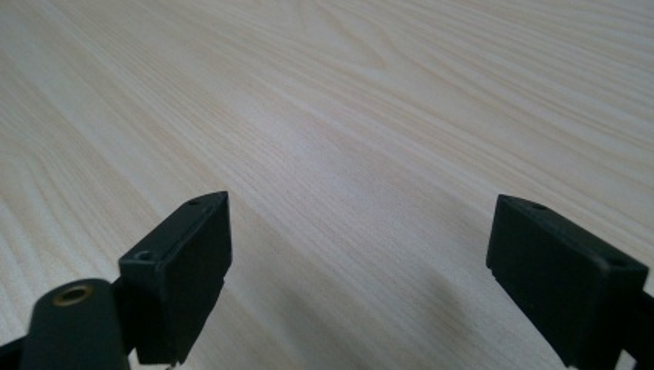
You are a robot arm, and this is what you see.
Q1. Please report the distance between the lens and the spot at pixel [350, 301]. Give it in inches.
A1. 4.6 inches

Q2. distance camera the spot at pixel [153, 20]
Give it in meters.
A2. 0.208 meters

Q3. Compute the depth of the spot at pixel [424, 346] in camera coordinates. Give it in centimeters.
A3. 10.9 centimeters

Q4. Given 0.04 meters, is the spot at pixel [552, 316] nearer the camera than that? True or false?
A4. false

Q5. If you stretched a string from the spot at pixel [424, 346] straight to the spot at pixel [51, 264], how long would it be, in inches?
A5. 5.6 inches

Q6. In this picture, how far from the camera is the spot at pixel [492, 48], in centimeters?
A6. 18.4 centimeters

